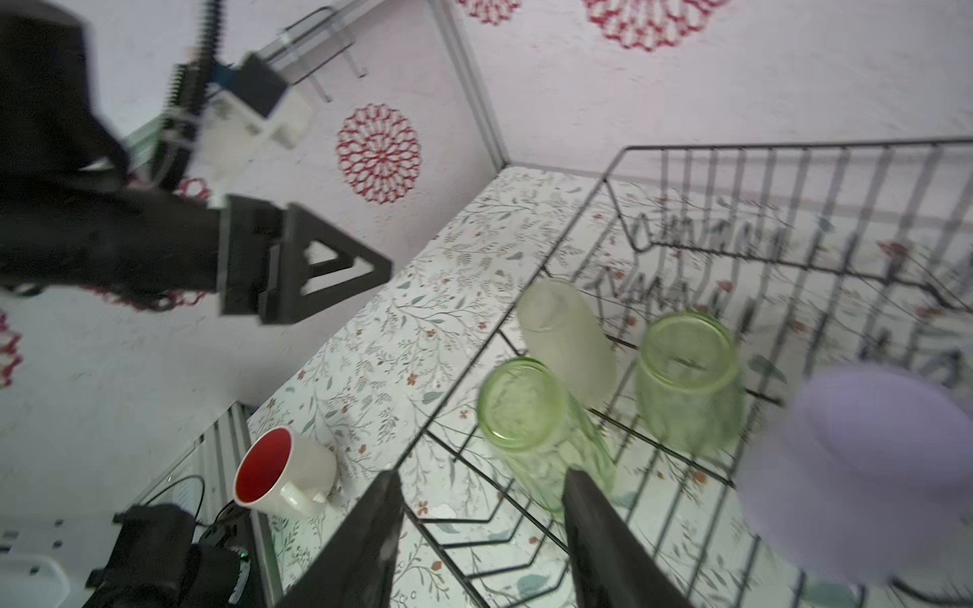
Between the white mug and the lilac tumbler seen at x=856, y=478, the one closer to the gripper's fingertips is the lilac tumbler.
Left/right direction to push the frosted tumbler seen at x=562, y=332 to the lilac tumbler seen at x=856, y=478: right.
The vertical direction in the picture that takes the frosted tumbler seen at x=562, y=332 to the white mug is down.
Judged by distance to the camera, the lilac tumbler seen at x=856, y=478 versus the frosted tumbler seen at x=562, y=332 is closer.
